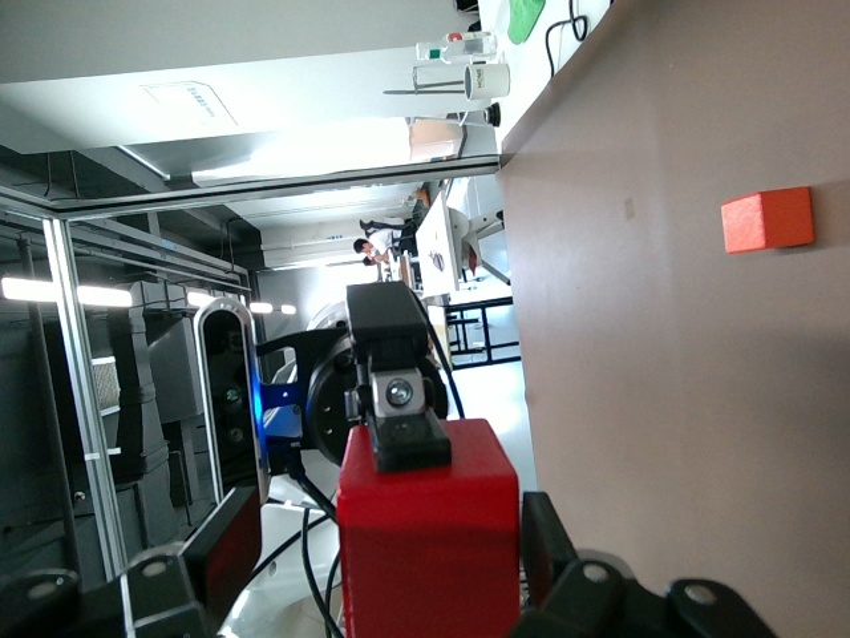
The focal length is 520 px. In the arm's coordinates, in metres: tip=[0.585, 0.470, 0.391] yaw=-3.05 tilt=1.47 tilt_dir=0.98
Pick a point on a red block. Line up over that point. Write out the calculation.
Red block: pixel (429, 537)
Where the gripper would land: right of the image
Error right in the image: about 0.013 m (measured in the arm's xy plane; from this camera angle, the point appears left of the landing spot)
Error up in the image: about 0.014 m
Image right, in the arm's axes = (cos(yaw), sin(yaw)) = (cos(-3.05), sin(-3.05)) = (-0.996, -0.091)
Image up, in the arm's axes = (-sin(yaw), cos(yaw)) = (0.091, -0.996)
Move = error right * image right + error up * image up = 0.013 * (-0.996, -0.091) + 0.014 * (0.091, -0.996) = (-0.012, -0.015) m
New position = tip + move = (0.585, 0.470) + (-0.012, -0.015) = (0.573, 0.455) m
Length of the move = sqrt((-0.012)^2 + (-0.015)^2) = 0.019 m
Lined up already (within 0.02 m)? 0.019 < 0.02, so yes
